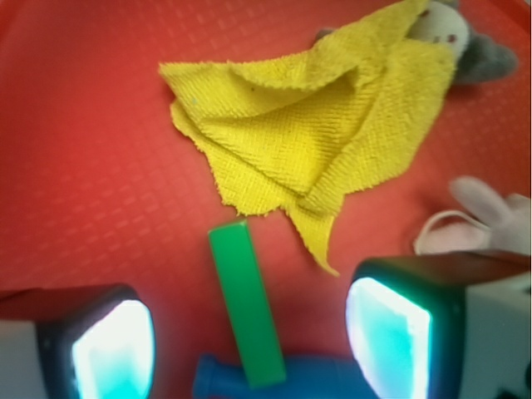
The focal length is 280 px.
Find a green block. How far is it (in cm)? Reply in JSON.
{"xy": [231, 245], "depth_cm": 10.2}
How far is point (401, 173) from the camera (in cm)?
13.0
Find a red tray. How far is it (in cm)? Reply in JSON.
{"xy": [110, 199], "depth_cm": 12.6}
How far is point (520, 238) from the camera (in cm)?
10.4
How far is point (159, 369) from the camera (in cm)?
12.1
